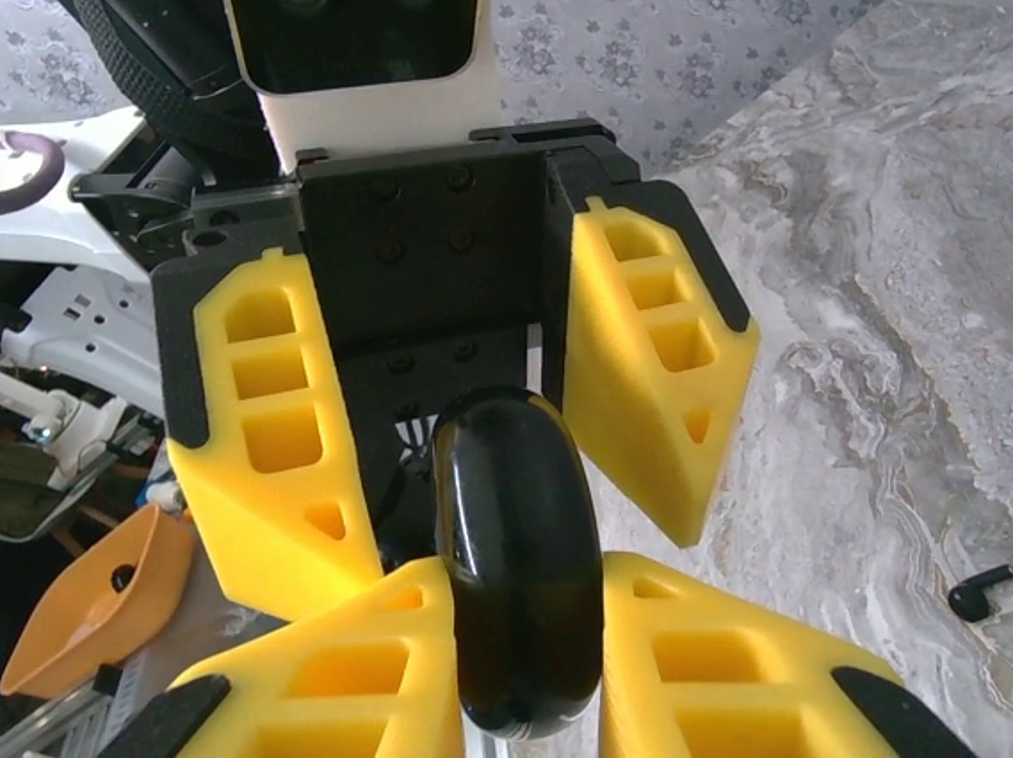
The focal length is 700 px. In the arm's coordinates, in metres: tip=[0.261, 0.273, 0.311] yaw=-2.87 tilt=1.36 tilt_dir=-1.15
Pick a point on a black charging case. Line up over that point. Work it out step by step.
Black charging case: at (518, 589)
Going straight down, the gripper lands at: (528, 594)
Error right in the picture ≈ 0.007 m
Error up in the picture ≈ -0.007 m
Picture right, in the arm's axes = (cos(yaw), sin(yaw)) = (cos(-2.87), sin(-2.87)) = (-0.963, -0.268)
Picture up, in the arm's axes = (-sin(yaw), cos(yaw)) = (0.268, -0.963)
Move = error right × picture right + error up × picture up = 0.007 × (-0.963, -0.268) + (-0.007) × (0.268, -0.963) = (-0.009, 0.005) m
Goal = tip + move = (0.261, 0.273) + (-0.009, 0.005) = (0.252, 0.278) m
Length of the move = √((-0.009)² + 0.005²) = 0.010 m
Already lined up (within 0.02 m)? 0.010 < 0.02, so yes
